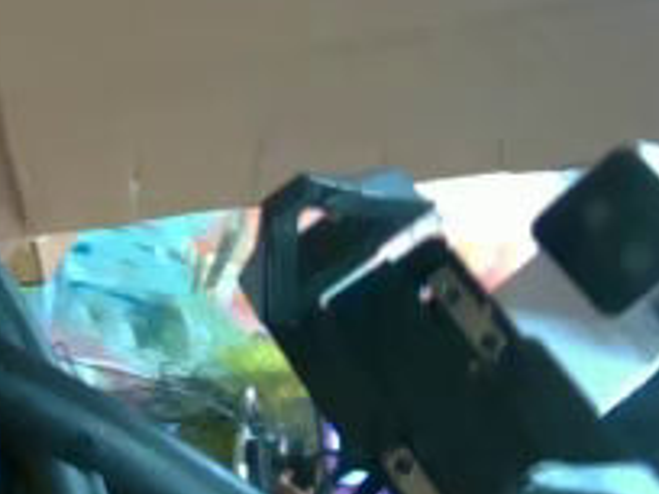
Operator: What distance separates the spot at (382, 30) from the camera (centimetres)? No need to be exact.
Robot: About 91 cm.
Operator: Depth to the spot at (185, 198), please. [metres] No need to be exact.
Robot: Roughly 0.98 m.
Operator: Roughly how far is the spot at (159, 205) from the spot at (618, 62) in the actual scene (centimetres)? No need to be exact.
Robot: 41 cm
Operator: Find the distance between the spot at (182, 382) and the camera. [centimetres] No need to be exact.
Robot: That's 273 cm.
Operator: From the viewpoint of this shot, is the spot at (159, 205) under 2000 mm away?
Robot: yes
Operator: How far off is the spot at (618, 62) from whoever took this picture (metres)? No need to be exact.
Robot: It's about 0.93 m away.
